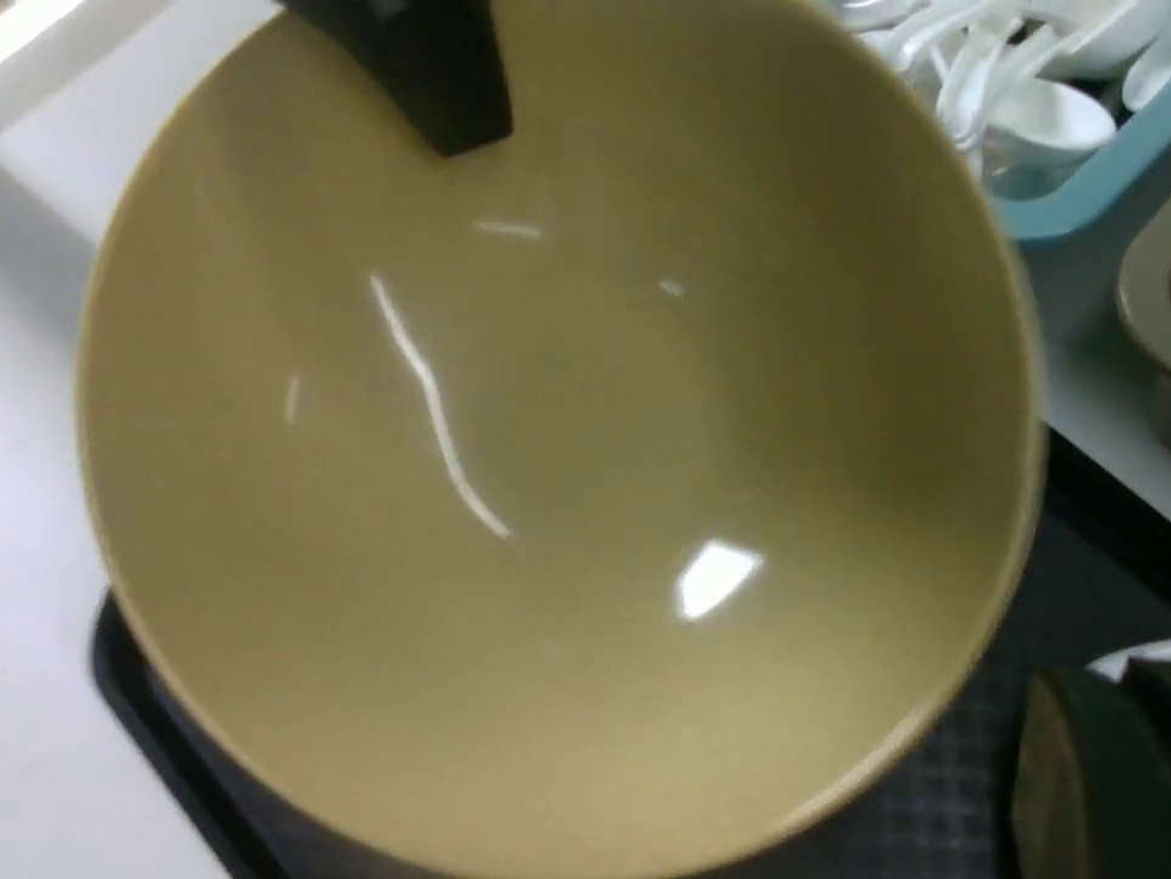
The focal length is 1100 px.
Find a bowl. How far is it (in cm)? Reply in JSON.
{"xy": [565, 443], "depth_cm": 30.6}
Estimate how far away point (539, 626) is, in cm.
28.6
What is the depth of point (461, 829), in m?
0.231
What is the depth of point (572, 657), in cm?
27.9
